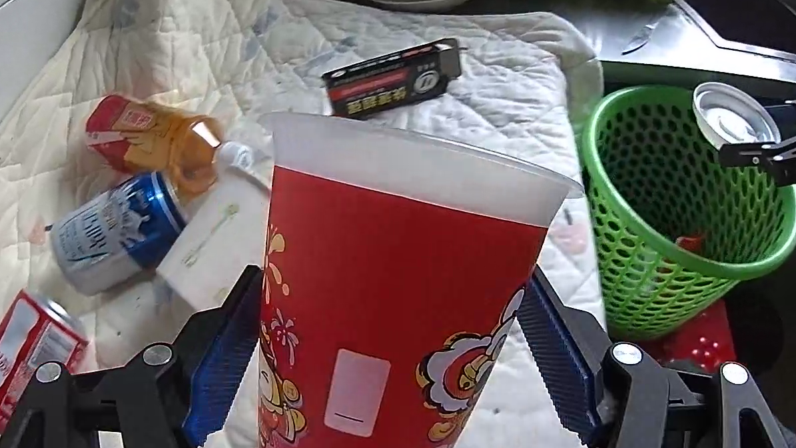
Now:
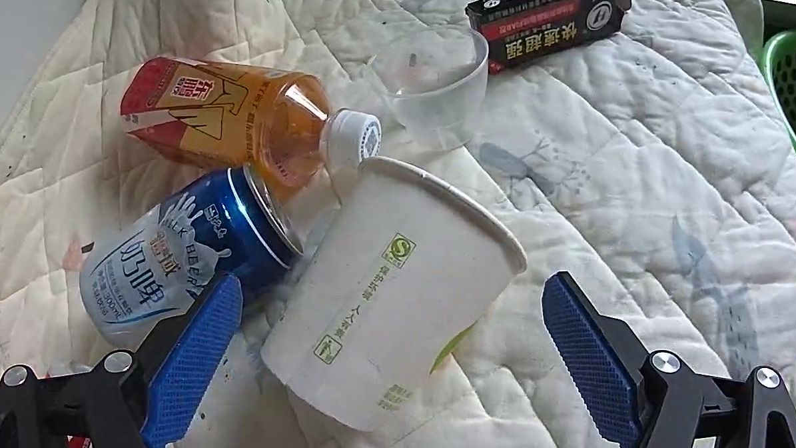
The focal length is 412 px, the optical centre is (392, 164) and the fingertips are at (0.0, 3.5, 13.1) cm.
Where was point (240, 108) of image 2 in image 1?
[166, 133]
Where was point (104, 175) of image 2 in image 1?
[65, 177]
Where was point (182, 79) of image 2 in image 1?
[131, 111]
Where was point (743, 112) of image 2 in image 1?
[528, 150]
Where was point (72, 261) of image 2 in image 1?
[36, 237]
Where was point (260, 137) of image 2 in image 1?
[176, 155]
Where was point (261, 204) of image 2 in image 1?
[170, 192]
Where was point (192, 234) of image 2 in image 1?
[127, 205]
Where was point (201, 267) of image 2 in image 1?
[130, 226]
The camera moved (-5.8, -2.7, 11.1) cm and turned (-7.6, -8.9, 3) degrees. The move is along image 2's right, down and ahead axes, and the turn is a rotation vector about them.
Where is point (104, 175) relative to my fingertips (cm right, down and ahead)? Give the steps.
Same point in image 1: (65, 177)
Lens distortion: too large to triangulate
Depth: about 26.6 cm
Right of the camera: about -22.7 cm
Down from the camera: about 0.8 cm
Offset = (right, down, depth) - fingertips = (-22.7, 0.8, 26.6) - (0.0, 3.5, 13.1) = (-22.7, -2.7, 13.5) cm
Would closing now pinch that exact spot? no
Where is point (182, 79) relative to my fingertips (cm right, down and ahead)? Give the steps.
Same point in image 1: (131, 111)
Lens distortion: too large to triangulate
Depth: about 22.8 cm
Right of the camera: about -13.0 cm
Down from the camera: about -5.3 cm
Offset = (right, down, depth) - fingertips = (-13.0, -5.3, 22.8) - (0.0, 3.5, 13.1) = (-13.0, -8.8, 9.7) cm
Would closing now pinch that exact spot? no
